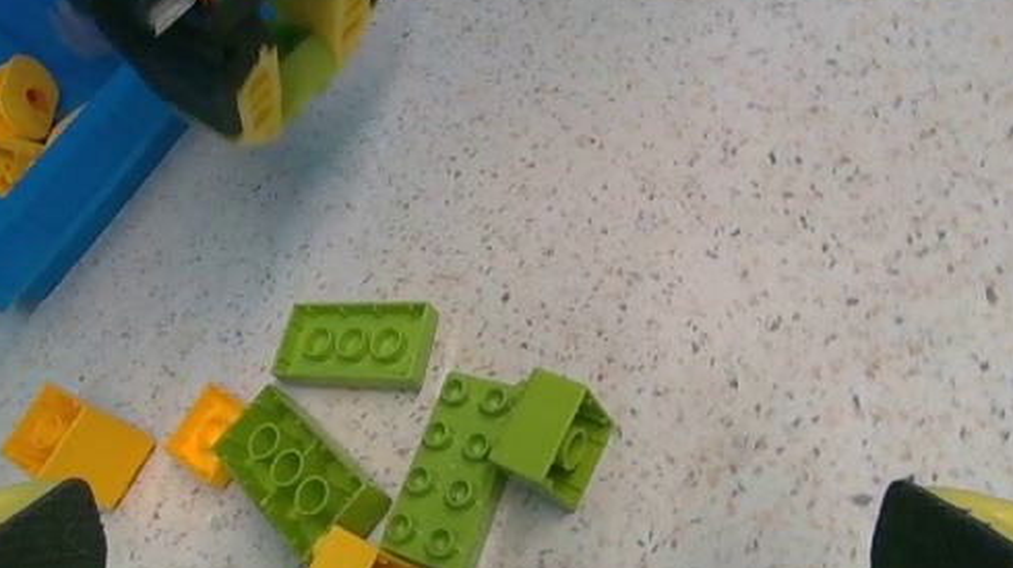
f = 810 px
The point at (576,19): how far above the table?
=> approximately 0.0cm
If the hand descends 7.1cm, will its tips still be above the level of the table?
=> yes
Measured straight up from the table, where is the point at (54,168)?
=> approximately 5.1cm
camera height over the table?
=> approximately 24.6cm
